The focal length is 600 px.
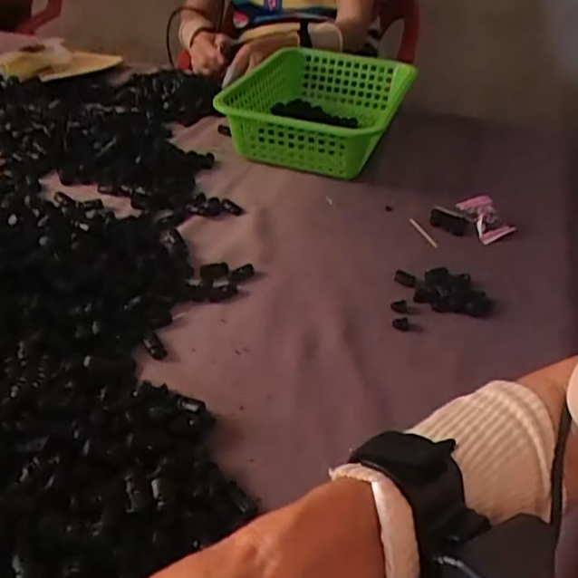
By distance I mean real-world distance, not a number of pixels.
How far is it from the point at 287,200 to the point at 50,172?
11.57 inches

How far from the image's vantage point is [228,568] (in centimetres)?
19.6

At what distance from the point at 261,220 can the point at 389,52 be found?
86.7cm

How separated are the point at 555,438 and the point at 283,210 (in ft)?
1.504

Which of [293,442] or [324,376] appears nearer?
[293,442]

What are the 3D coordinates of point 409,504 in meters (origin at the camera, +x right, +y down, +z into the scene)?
(0.050, 0.088, 0.245)

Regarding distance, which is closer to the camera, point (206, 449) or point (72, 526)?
point (72, 526)

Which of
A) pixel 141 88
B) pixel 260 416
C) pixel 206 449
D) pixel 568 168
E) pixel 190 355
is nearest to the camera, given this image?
pixel 206 449

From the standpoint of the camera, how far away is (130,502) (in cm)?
34.1

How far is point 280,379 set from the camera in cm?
48.4

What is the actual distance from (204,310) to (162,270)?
61 mm

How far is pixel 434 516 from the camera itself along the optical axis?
0.828 feet

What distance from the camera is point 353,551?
231 millimetres

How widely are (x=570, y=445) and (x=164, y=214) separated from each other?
0.486 metres

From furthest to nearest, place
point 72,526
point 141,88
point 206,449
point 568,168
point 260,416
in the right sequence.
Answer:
point 568,168 > point 141,88 > point 260,416 > point 206,449 > point 72,526

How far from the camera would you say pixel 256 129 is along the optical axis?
74.8cm

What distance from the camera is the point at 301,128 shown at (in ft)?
2.352

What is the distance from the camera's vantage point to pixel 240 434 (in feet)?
1.430

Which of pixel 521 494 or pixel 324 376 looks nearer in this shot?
pixel 521 494

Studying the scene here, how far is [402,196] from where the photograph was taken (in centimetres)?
75.0

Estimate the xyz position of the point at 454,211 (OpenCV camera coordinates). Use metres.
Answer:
(0.195, -0.091, 0.704)

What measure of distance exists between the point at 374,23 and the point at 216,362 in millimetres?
944

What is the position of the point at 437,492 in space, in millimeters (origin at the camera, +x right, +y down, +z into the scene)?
(63, 87, 255)
